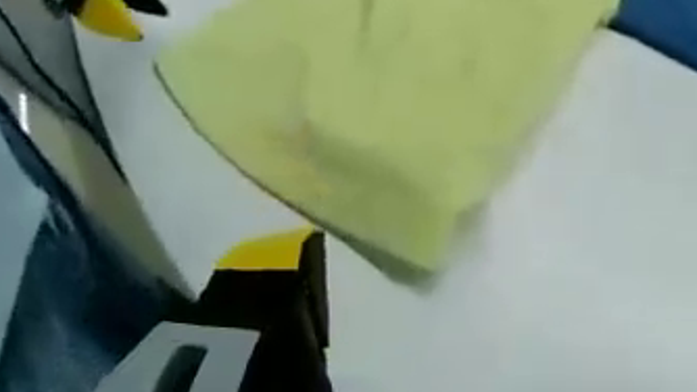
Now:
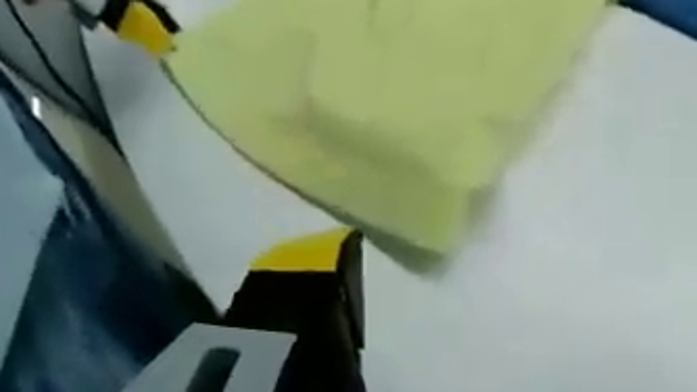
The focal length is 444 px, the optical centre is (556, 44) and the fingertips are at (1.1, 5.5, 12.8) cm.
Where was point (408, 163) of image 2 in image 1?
[400, 182]
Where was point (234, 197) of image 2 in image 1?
[227, 208]
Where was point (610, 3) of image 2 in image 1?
[600, 26]
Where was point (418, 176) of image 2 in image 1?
[409, 194]
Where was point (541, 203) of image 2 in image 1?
[529, 223]
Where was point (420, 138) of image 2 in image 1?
[412, 157]
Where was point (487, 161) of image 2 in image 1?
[477, 181]
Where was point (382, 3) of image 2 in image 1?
[375, 19]
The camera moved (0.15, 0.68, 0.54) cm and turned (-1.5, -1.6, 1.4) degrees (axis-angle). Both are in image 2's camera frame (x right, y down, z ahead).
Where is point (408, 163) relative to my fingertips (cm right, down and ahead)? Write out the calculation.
In image 1: (400, 182)
Lens distortion: too large to triangulate
Estimated depth ~ 18.7 cm
Right of the camera ~ -6.6 cm
Down from the camera ~ 5.4 cm
From the fingertips = (right, down, depth) - fingertips = (-6.6, 5.4, 18.7) - (1.1, 5.5, 12.8) = (-7.7, -0.1, 5.9) cm
Between the fingers? no
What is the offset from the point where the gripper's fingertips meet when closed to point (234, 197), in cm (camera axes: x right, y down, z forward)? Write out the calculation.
In image 1: (227, 208)
Lens distortion: too large to triangulate
Estimated depth ~ 17.6 cm
Right of the camera ~ -16.7 cm
Down from the camera ~ 8.0 cm
From the fingertips = (right, down, depth) - fingertips = (-16.7, 8.0, 17.6) - (1.1, 5.5, 12.8) = (-17.8, 2.5, 4.8) cm
Between the fingers? no
